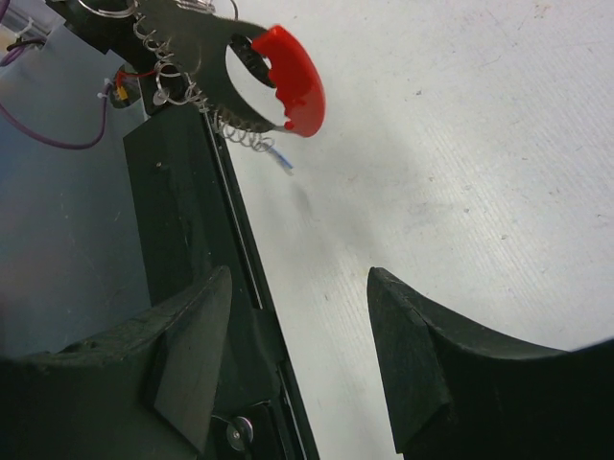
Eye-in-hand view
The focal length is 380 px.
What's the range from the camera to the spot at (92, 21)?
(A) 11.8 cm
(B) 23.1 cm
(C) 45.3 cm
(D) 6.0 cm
(C)
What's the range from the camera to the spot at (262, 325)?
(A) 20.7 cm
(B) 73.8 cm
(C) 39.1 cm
(C)
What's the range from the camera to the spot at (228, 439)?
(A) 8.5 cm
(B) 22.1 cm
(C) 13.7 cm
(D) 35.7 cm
(D)
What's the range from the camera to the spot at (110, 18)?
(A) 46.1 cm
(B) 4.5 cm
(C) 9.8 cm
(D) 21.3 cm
(A)
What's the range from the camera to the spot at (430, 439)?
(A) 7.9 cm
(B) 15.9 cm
(A)
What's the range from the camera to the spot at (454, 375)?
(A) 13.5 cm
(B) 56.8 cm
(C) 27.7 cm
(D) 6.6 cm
(D)
